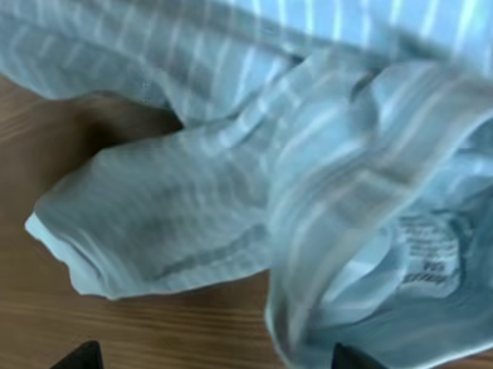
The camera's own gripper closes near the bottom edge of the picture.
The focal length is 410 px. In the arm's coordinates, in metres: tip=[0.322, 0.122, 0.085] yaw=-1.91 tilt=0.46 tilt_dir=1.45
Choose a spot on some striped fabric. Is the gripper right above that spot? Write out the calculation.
Striped fabric: at (423, 127)
Going straight down, the gripper lands at: (330, 190)
Error right in the image ~ 0.028 m
Error up in the image ~ 0.046 m
Image right, in the arm's axes = (cos(yaw), sin(yaw)) = (cos(-1.91), sin(-1.91)) = (-0.333, -0.943)
Image up, in the arm's axes = (-sin(yaw), cos(yaw)) = (0.943, -0.333)
Move = error right * image right + error up * image up = 0.028 * (-0.333, -0.943) + 0.046 * (0.943, -0.333) = (0.034, -0.042) m
Goal = tip + move = (0.322, 0.122) + (0.034, -0.042) = (0.356, 0.080) m
Distance to move = sqrt(0.034**2 + (-0.042)**2) = 0.054 m
Lined up (within 0.02 m)? 0.054 >= 0.02, so no
